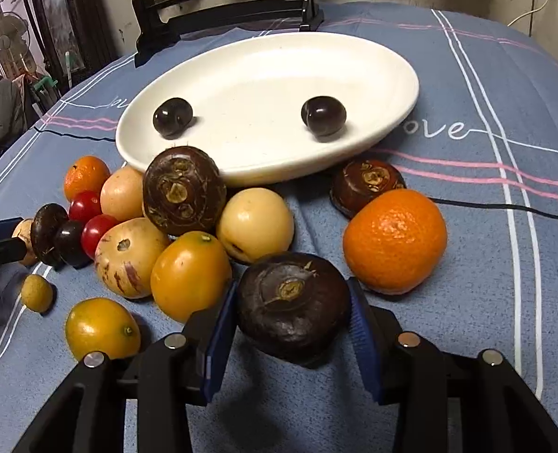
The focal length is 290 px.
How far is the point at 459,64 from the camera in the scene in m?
0.23

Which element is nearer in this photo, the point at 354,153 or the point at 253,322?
the point at 253,322

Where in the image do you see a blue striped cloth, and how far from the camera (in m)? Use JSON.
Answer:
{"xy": [509, 282], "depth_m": 0.104}

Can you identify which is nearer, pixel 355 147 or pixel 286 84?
pixel 355 147

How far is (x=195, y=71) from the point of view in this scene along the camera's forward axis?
284 mm

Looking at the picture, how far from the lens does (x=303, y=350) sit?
93 mm

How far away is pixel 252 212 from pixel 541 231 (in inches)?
6.21

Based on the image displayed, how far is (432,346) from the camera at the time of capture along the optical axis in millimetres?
69

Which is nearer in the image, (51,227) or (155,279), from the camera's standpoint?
(155,279)

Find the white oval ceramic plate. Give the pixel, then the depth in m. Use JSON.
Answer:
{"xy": [392, 59], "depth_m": 0.214}

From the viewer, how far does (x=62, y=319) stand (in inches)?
5.51

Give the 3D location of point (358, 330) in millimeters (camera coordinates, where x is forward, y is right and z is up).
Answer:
(90, 26, -35)

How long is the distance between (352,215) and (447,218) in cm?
5.3

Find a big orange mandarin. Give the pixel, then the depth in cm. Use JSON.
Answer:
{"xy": [394, 242], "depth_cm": 10.0}

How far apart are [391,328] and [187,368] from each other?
0.204 feet

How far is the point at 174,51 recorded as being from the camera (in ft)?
1.42

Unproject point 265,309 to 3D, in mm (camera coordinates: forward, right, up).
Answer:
(99, -5, -29)

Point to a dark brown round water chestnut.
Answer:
(293, 305)

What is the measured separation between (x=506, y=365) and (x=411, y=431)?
0.04 metres

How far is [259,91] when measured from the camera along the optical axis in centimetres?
25.3

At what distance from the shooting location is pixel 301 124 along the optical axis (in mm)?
206
